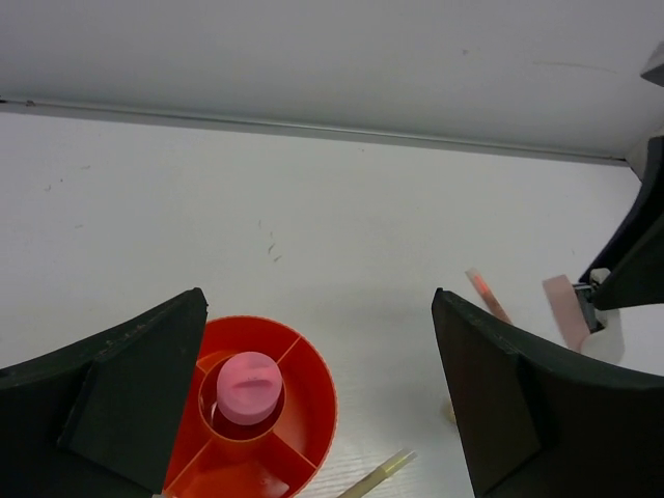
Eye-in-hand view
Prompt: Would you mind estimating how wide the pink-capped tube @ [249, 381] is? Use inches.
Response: 1.6

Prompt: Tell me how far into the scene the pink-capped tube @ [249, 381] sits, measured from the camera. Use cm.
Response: 25.8

